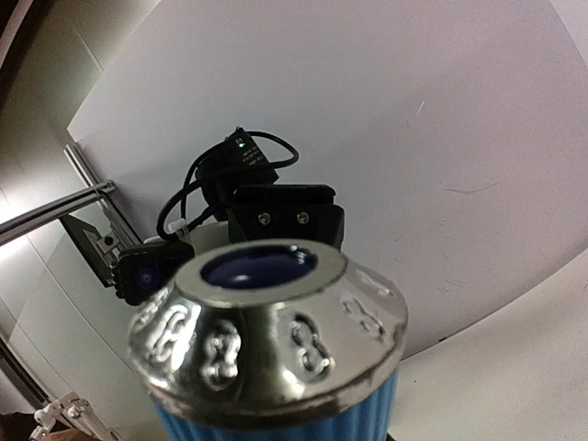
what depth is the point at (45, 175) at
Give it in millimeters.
1237

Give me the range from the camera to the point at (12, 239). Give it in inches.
17.0

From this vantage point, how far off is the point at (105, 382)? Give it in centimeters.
181.9

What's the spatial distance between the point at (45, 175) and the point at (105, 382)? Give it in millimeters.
1511

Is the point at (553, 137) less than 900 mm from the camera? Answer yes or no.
yes

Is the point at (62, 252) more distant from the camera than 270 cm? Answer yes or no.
no

